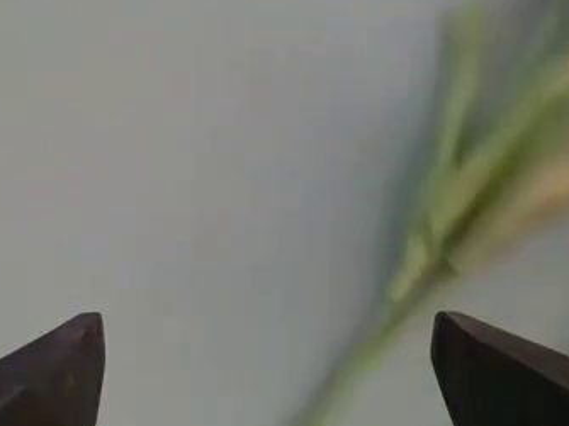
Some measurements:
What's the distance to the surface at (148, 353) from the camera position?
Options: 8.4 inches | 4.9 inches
8.4 inches
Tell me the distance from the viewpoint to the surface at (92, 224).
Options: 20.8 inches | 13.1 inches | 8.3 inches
8.3 inches
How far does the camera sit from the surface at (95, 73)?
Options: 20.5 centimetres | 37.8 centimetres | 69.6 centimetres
20.5 centimetres
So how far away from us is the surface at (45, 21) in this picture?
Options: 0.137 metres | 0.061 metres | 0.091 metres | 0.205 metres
0.205 metres
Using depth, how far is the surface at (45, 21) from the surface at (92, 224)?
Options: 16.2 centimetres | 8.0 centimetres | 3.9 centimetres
8.0 centimetres
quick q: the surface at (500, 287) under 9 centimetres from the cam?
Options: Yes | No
No
